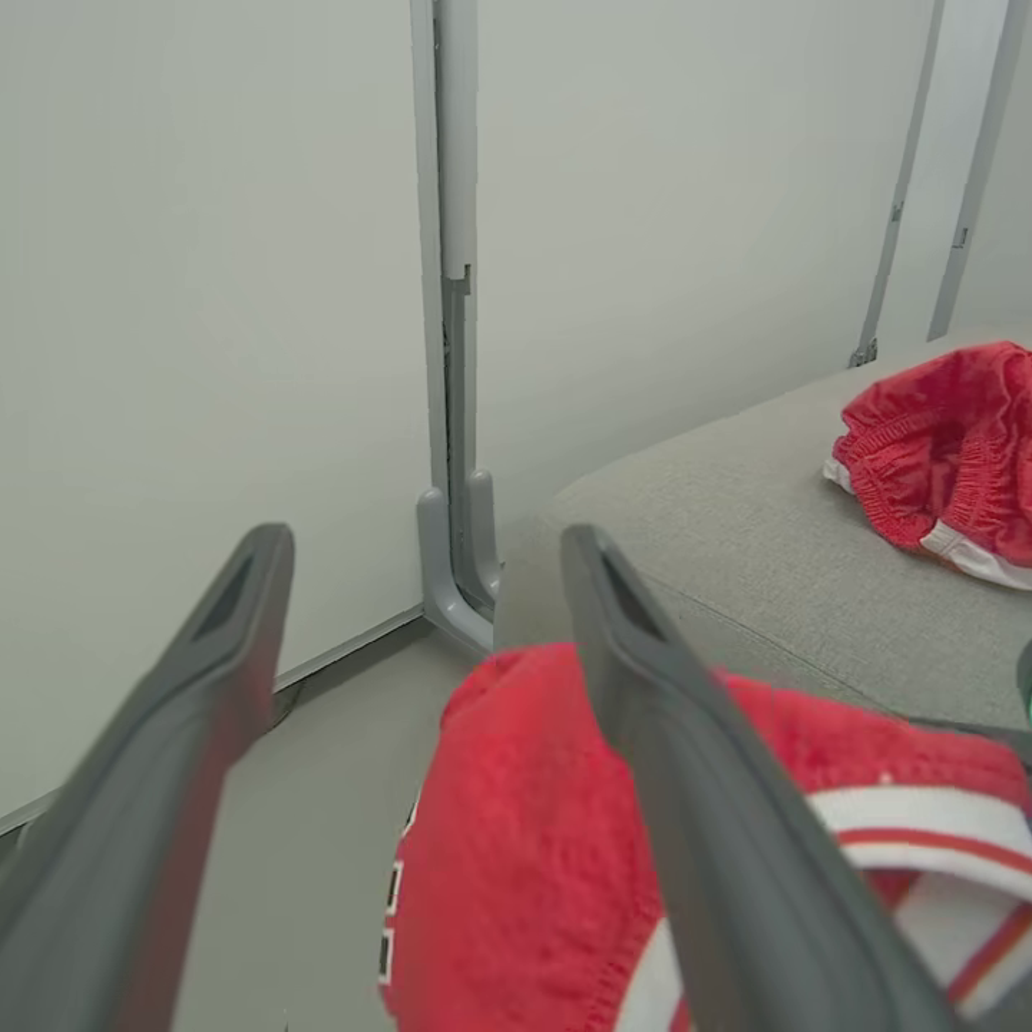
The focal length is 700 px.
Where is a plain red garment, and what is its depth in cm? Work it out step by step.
Pixel: (975, 457)
Endpoints: (925, 362), (1008, 586)
Apparent size = √((1008 − 925)² + (586 − 362)²) = 239 px
Physical size ≈ 15.7 cm
Depth = focal length × physical size / apparent size = 700 × 15.7 / 239 = 46.0 cm
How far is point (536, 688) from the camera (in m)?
0.194
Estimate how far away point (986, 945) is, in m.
0.119
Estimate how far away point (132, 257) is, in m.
0.561
